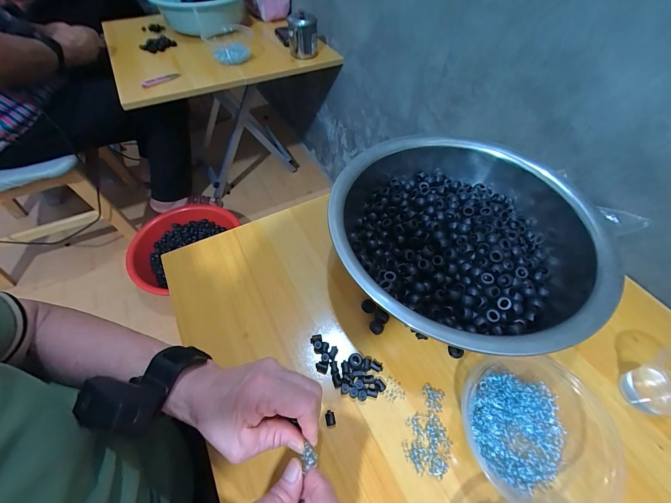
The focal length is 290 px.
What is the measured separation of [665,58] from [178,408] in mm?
621

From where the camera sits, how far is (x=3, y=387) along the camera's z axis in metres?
0.178

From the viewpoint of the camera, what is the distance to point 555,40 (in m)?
0.406

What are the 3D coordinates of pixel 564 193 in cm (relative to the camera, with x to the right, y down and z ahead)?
(30.0, -7.5, 37.8)

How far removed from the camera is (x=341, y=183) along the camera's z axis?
38.4cm

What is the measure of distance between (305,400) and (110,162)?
1275 mm

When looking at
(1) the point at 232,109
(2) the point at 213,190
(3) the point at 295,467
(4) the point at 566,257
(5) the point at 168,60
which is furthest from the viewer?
(2) the point at 213,190

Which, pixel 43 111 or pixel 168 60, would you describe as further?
pixel 168 60

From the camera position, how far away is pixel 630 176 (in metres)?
0.379

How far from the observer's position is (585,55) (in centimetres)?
38.3

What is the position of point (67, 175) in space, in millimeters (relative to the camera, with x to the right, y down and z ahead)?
(-692, -197, 747)

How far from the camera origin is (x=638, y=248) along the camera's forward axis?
39.9 cm

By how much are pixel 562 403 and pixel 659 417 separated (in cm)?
10.8

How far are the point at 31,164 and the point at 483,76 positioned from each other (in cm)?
100.4

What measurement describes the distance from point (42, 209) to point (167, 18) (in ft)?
2.875

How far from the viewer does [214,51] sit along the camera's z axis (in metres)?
0.771

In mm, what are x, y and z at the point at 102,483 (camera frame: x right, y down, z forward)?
(-174, 173, 216)

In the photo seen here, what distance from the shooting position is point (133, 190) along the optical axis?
1.159 metres

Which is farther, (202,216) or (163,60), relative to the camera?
(202,216)

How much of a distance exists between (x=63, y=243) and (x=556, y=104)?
139.2cm

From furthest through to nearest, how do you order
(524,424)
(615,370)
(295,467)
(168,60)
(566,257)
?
(168,60), (566,257), (615,370), (524,424), (295,467)

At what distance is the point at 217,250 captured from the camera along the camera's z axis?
0.436m
